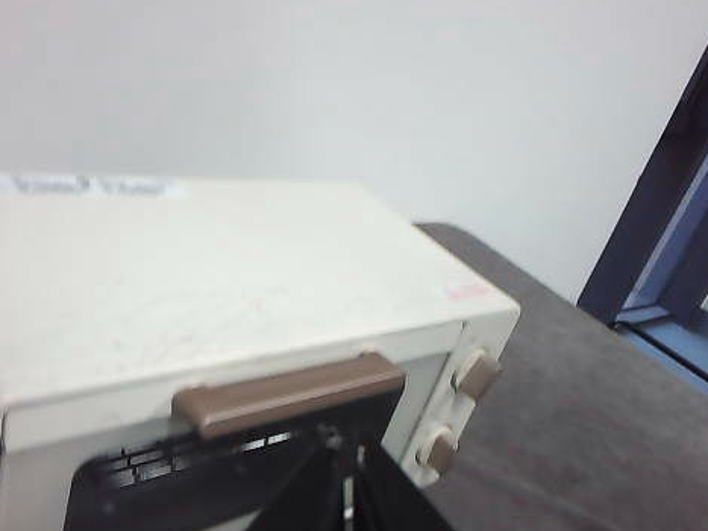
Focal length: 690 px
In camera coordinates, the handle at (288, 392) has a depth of 34.6 cm.
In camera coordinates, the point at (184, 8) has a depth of 74.5 cm.
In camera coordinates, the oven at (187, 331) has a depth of 34.5 cm.
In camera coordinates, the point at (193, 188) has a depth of 50.5 cm.
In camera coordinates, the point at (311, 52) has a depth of 87.7 cm.
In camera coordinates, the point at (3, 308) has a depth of 31.7 cm.
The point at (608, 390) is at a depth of 88.6 cm.
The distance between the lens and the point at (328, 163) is 100.0 cm.
